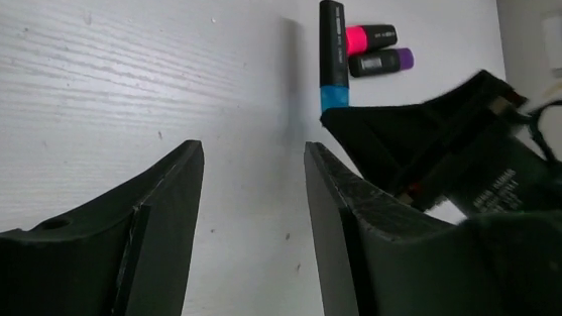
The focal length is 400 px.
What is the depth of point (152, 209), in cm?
8.8
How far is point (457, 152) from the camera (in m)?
0.228
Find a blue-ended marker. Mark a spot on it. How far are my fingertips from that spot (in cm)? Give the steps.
Where the fingertips would meet: at (252, 148), depth ≈ 14.9 cm
Blue-ended marker: at (333, 59), depth ≈ 32.3 cm
Ahead = object depth - fingertip depth = 32.3 - 14.9 = 17.4 cm
Right of the fingertips ≈ 5.9 cm
Down from the fingertips ≈ -5.4 cm
Straight-line distance = √(ahead² + right² + down²) = √(17.4² + 5.9² + (-5.4)²) = 19.2 cm
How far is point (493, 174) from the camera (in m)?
0.221
